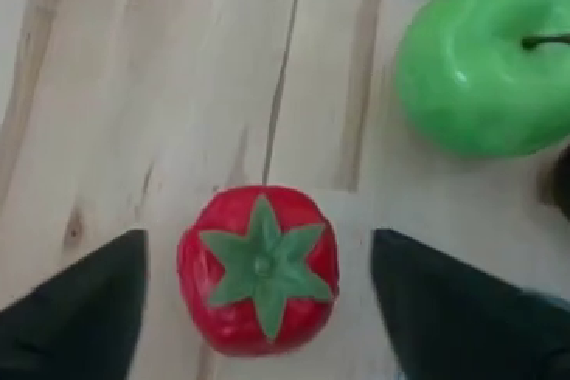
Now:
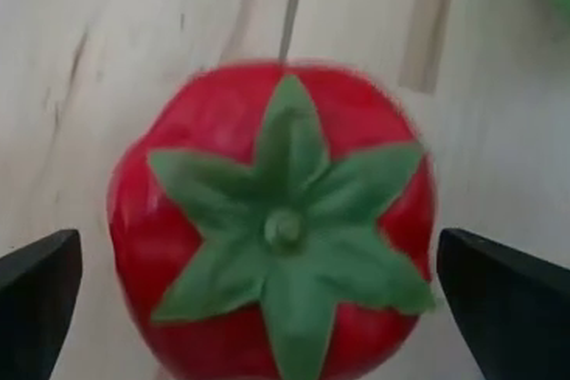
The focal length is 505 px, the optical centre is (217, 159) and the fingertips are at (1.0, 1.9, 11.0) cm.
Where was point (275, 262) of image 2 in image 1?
[259, 280]
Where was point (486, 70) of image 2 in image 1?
[387, 176]
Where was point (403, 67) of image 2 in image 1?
[337, 178]
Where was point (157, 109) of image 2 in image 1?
[199, 209]
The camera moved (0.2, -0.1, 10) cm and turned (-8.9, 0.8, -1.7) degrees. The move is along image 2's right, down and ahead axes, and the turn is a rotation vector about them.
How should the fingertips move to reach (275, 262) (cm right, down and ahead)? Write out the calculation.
In image 1: (259, 280)
Lens distortion: small
Without the rotation = (259, 280) rotated by (8.9, -0.8, 1.7) degrees = (249, 200)
Parallax in y = 200 - 262 = -62 px
Pixels from centre = 200 - 159 = 41 px
Depth = (focal length · move down - pixels from centre · move ahead) / parallax = (505 · (-0.1) - 41 · 10) / (-62) = (-50.5 - 410) / (-62) = -460.5 / (-62) = 7.4 cm
Right of the camera = (x - centre x) · depth / focal length = (275 - 217) · 7.4 / 505 = 0.8 cm
Down from the camera = (y - centre y) · depth / focal length = (262 - 159) · 7.4 / 505 = 1.5 cm
From the fingertips = (right, down, depth) - fingertips = (0.8, 1.5, 7.4) - (1.0, 1.9, 11.0) = (-0.2, -0.4, -3.6) cm
Between the fingers? maybe
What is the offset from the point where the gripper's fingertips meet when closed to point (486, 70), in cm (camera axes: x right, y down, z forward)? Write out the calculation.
In image 1: (387, 176)
Lens distortion: small
Without the rotation = (387, 176) rotated by (8.9, -0.8, 1.7) degrees = (381, 102)
Parallax in x = 381 - 486 = -105 px
Pixels from centre = 381 - 217 = 164 px
Depth = (focal length · move right - pixels from centre · move ahead) / parallax = (505 · 0.2 - 164 · 10) / (-105) = (101 - 1640) / (-105) = -1539 / (-105) = 14.7 cm
Right of the camera = (x - centre x) · depth / focal length = (486 - 217) · 14.7 / 505 = 7.8 cm
Down from the camera = (y - centre y) · depth / focal length = (70 - 159) · 14.7 / 505 = -2.6 cm
From the fingertips = (right, down, depth) - fingertips = (7.8, -2.6, 14.7) - (1.0, 1.9, 11.0) = (6.8, -4.5, 3.7) cm
Between the fingers? no
